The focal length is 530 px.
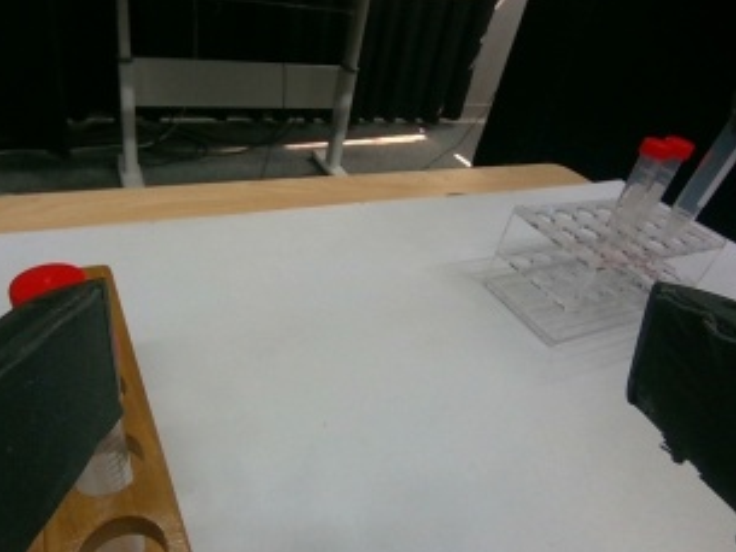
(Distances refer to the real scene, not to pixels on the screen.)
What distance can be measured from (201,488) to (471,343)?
0.21 meters

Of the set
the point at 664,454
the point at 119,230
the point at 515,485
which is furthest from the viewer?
the point at 119,230

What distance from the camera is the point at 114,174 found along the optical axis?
172.1 cm

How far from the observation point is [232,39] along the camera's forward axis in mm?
1897

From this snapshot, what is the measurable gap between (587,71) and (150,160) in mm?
1400

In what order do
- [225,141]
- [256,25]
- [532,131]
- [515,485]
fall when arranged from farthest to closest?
[225,141]
[256,25]
[532,131]
[515,485]

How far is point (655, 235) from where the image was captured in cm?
42.2

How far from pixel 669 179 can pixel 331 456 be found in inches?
13.35

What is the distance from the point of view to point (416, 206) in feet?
1.75

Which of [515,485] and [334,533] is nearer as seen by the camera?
[334,533]

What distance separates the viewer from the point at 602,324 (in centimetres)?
42.8

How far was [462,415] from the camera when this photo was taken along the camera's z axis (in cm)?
31.6

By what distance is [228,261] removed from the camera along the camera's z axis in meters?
0.39

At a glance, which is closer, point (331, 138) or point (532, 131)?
point (532, 131)

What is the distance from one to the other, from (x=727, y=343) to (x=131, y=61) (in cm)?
170.8

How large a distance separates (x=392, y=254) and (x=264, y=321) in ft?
0.48

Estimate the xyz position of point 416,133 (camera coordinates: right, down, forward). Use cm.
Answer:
(23.0, -69.9, 261.2)

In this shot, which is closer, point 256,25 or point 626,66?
point 626,66

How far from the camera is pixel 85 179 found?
165.6cm

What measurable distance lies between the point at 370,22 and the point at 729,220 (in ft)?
5.55

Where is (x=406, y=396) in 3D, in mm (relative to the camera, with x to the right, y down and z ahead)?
(23, 73, 319)

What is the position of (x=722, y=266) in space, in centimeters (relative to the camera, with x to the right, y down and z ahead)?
(36.0, -1.0, 56.4)

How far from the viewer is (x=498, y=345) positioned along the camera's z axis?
1.242 feet
